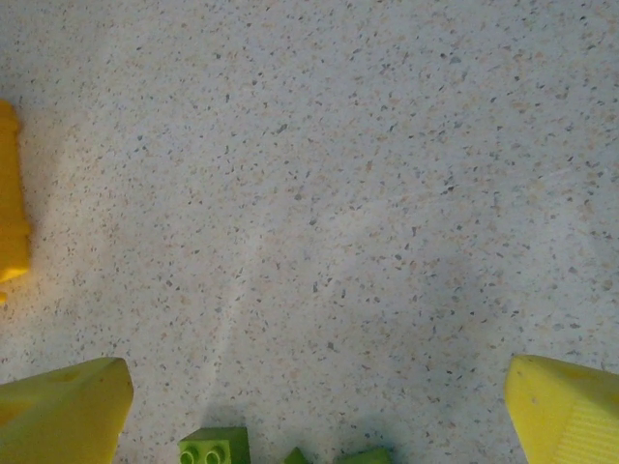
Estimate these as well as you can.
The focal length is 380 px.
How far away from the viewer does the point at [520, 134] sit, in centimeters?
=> 18.3 cm.
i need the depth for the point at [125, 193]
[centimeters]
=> 26.1 cm.
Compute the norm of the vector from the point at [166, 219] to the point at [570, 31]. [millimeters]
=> 246 mm.
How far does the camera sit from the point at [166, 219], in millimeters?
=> 247 mm.
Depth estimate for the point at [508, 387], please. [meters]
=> 0.093 m.
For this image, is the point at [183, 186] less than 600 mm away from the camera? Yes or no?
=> Yes.
